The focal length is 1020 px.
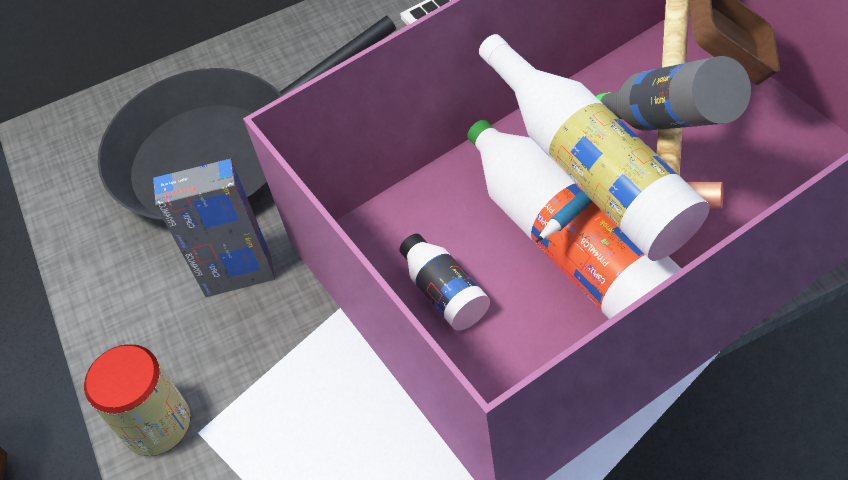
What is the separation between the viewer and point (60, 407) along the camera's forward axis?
2139 mm

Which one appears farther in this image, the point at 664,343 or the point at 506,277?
the point at 506,277

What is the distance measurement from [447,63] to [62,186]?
0.517 metres

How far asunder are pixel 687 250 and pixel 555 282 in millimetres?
149

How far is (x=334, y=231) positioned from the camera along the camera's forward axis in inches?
36.19

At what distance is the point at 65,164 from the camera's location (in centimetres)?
129.6

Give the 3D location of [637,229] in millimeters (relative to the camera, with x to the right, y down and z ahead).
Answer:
(200, -10, 958)

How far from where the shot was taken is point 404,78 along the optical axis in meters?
1.098

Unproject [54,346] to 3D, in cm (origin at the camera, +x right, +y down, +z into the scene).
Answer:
(-80.7, 23.3, 222.8)

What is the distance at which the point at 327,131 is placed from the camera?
108.2 centimetres

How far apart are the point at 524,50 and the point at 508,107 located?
83mm

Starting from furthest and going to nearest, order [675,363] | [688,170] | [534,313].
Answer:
[688,170], [534,313], [675,363]

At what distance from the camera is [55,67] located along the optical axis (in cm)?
132.5

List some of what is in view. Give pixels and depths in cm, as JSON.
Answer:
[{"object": "can", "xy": [137, 399], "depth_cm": 96.4}]

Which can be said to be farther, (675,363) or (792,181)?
(792,181)

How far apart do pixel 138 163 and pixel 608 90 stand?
593 mm

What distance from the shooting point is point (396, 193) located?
3.958 feet

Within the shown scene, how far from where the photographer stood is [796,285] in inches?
41.38
